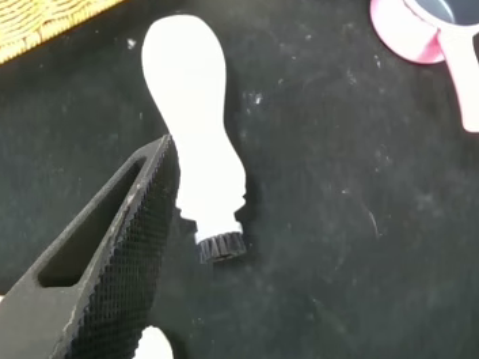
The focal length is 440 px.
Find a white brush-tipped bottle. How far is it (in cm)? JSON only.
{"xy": [182, 52], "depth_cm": 26.2}
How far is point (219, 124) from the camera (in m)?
0.262
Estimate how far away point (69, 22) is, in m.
0.279
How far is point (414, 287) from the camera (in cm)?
28.3
